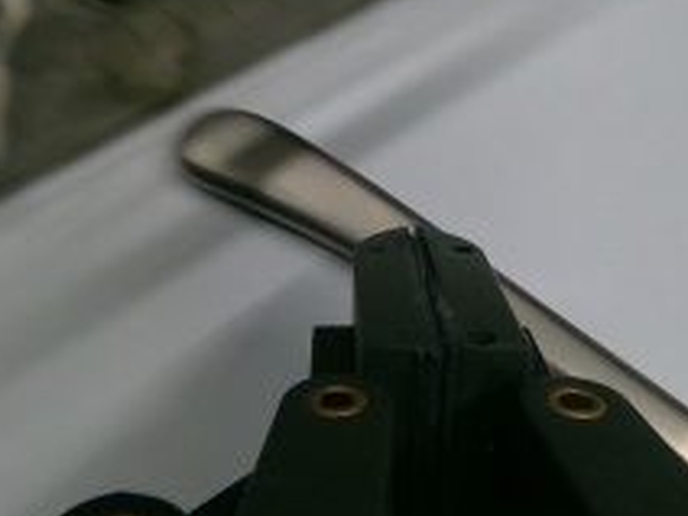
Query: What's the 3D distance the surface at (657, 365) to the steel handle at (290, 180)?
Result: 77 mm
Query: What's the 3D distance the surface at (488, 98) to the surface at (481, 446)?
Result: 97 mm
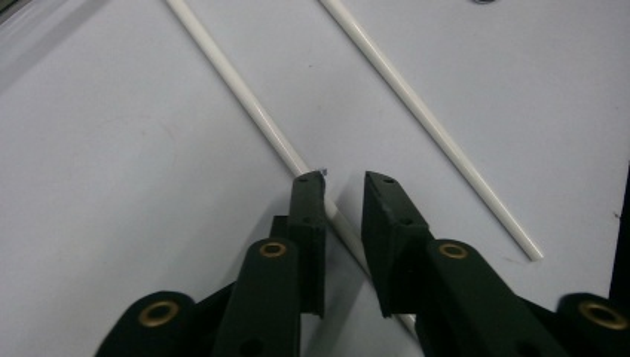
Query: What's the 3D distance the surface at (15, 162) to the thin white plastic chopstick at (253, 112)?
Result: 91 mm
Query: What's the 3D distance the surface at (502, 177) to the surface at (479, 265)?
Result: 72 mm
